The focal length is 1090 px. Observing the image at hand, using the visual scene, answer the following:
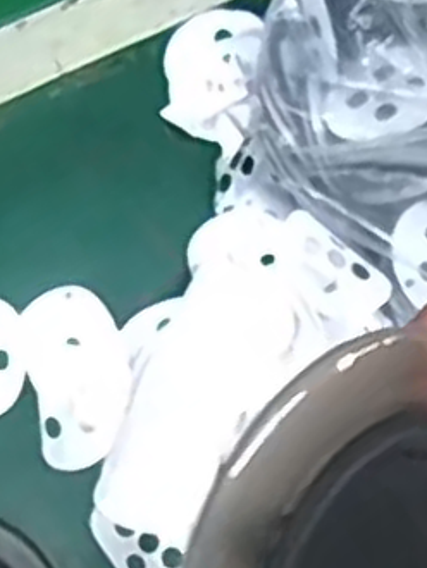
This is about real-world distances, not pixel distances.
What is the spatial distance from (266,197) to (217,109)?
0.184ft

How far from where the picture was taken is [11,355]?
55.1 centimetres

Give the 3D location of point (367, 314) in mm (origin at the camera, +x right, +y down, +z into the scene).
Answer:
(77, 15, 563)

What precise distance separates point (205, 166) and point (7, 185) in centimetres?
10.6

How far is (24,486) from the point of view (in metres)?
0.541

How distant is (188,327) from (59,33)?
6.91 inches

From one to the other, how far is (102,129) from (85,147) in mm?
14

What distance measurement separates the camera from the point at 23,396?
548 millimetres

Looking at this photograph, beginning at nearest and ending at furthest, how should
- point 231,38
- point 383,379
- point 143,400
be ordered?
point 383,379 < point 143,400 < point 231,38

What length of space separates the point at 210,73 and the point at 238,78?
0.050 feet

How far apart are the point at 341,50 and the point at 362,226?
3.42 inches

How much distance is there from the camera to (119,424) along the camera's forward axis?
0.533m

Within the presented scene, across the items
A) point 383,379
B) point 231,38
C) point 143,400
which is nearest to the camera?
point 383,379

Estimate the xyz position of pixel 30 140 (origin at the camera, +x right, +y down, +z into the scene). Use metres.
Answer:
(-0.097, -0.077, 0.575)

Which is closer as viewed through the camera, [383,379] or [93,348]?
[383,379]

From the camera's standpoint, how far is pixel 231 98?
58.6cm

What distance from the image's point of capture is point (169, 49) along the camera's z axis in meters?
0.597

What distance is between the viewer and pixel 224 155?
582 mm

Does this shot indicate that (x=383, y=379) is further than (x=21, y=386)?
No

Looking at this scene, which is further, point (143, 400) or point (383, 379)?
point (143, 400)

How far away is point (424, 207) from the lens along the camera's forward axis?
55.1 cm

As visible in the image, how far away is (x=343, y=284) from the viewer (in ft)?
1.845

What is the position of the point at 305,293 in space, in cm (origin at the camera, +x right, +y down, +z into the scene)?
(4.6, 0.5, 56.7)
